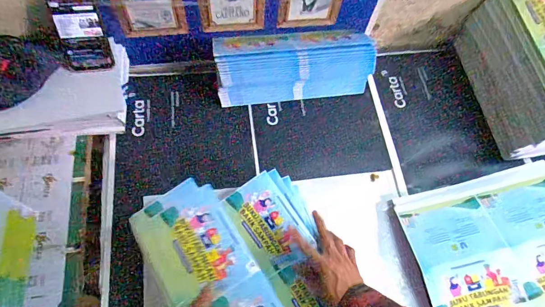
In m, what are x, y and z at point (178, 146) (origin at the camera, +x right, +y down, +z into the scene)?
(-0.194, -0.015, 0.745)

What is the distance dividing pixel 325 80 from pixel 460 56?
322 millimetres

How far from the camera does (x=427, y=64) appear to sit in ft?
2.71

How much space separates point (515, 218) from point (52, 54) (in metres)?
0.88

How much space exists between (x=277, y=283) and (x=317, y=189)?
0.21 meters

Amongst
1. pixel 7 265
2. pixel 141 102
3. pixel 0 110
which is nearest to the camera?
pixel 7 265

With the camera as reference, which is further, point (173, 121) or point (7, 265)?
point (173, 121)

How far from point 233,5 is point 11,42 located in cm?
39.0

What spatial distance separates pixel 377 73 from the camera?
82.1cm

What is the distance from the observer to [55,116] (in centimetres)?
66.4

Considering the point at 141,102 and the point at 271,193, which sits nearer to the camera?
the point at 271,193

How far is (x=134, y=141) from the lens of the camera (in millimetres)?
728

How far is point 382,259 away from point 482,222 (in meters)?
0.19

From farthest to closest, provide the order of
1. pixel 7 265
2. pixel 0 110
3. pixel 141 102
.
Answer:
pixel 141 102
pixel 0 110
pixel 7 265

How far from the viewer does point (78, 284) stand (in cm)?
58.3

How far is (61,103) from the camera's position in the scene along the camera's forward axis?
2.169 feet

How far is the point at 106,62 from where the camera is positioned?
65.5 cm

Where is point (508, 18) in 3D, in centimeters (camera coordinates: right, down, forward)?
(46.1, -26.4, 70.0)

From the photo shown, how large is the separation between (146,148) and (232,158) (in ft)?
0.57

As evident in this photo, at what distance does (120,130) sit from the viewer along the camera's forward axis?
27.07 inches

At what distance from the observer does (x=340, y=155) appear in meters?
0.75

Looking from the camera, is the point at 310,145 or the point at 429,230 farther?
the point at 310,145

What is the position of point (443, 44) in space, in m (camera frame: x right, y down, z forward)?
(0.395, -0.253, 0.828)
